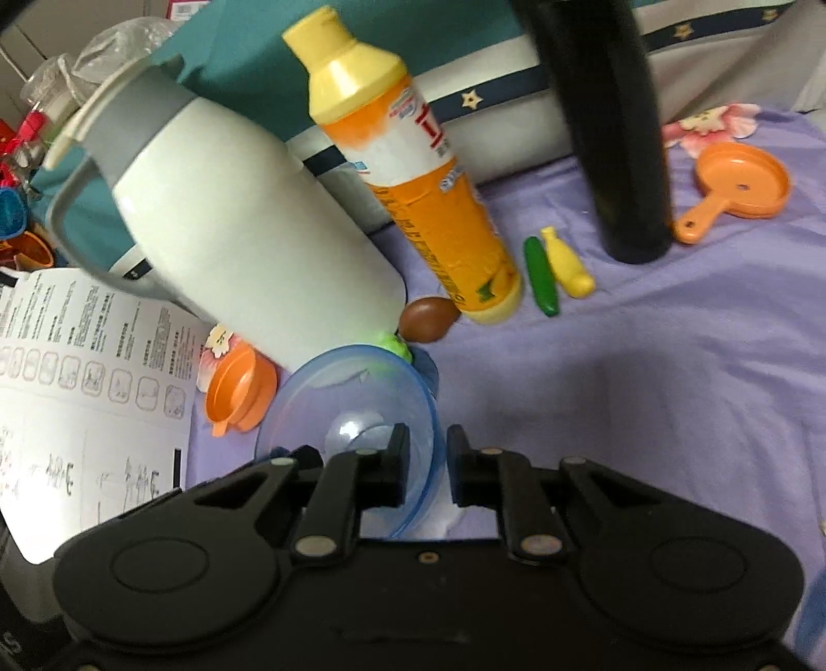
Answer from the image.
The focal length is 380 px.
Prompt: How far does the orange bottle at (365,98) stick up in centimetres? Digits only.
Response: 23.0

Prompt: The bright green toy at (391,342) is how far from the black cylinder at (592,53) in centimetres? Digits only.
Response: 24.2

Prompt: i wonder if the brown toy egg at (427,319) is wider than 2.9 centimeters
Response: yes

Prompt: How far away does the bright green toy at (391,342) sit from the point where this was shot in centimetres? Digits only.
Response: 29.7

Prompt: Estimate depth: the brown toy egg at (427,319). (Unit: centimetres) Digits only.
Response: 30.4

